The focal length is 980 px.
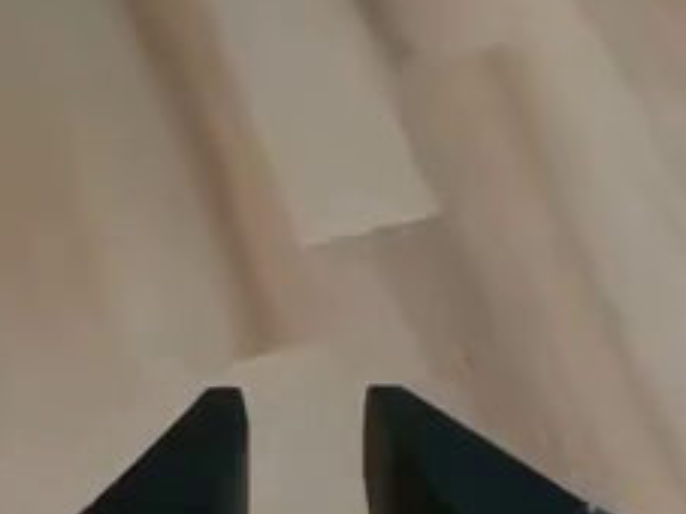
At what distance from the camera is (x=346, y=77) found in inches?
11.51

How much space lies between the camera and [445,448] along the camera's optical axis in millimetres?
91

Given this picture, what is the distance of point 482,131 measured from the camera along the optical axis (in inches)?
11.38

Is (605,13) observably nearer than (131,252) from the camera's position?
No

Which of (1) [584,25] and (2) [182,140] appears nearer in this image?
(2) [182,140]

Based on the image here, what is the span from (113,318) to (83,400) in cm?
2.3

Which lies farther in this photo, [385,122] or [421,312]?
[385,122]

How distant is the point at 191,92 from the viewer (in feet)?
0.927

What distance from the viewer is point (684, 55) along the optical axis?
312mm

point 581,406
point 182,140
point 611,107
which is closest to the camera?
point 581,406

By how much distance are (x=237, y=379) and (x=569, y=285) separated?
3.63 inches

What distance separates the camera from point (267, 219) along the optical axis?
26.7cm

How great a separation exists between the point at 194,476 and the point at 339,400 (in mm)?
166

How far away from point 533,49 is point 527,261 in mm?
73

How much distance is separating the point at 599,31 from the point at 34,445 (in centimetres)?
20.7

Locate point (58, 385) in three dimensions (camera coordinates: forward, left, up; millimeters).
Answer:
(237, 70, -32)

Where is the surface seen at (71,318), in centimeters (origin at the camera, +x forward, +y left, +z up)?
(24.6, 7.0, -1.6)

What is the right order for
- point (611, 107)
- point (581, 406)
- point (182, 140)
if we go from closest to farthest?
point (581, 406) < point (182, 140) < point (611, 107)

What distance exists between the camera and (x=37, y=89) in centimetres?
27.6

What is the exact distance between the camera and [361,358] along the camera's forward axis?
0.252 meters

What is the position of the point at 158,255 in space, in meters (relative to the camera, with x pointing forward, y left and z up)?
(0.257, 0.049, 0.000)

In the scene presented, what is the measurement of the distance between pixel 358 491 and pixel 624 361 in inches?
3.06

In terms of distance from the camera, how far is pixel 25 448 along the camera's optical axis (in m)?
0.229
